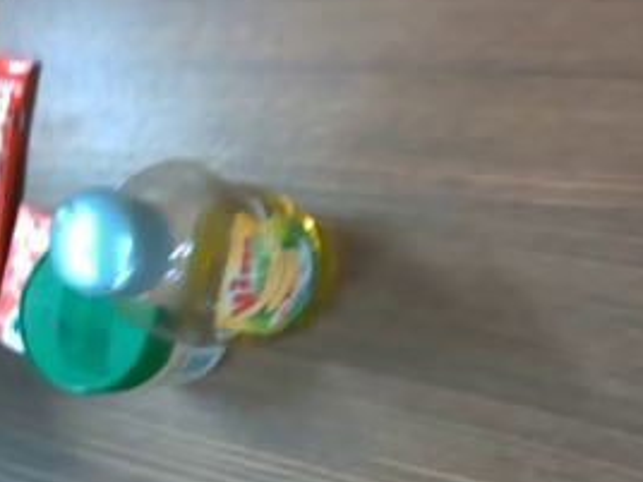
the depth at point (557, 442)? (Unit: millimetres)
326mm.

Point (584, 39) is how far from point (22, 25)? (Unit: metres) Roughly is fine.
0.29m.

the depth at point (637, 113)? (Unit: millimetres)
332mm.

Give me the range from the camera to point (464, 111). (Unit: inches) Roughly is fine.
14in.

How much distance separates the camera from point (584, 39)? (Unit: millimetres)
341mm.

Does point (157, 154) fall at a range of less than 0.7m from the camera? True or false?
True.

